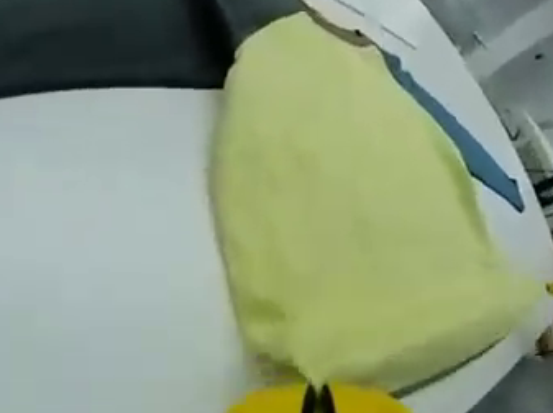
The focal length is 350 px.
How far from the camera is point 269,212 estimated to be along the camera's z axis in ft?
0.642

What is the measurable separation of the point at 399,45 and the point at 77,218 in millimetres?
573

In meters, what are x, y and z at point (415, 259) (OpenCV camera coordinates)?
(0.109, 0.041, 0.254)

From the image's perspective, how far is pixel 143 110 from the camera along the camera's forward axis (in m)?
0.184

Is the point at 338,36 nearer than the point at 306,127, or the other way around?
the point at 306,127

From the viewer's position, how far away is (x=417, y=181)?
0.315 meters

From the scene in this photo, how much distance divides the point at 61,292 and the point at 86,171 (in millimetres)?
59

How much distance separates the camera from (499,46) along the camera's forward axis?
10.841 feet

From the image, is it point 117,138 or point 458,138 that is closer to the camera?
point 117,138

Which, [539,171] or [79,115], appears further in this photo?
[539,171]

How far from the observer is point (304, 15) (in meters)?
0.325

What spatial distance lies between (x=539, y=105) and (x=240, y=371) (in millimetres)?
5235

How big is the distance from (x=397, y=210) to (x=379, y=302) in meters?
0.095

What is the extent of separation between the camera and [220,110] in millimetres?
216

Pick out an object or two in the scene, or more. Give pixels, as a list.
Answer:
- white desk [4, 313]

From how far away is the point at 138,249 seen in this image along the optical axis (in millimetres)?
149

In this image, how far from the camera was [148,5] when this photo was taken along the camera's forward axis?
0.740 feet

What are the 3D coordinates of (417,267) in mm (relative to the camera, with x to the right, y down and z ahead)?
(109, 47, 250)
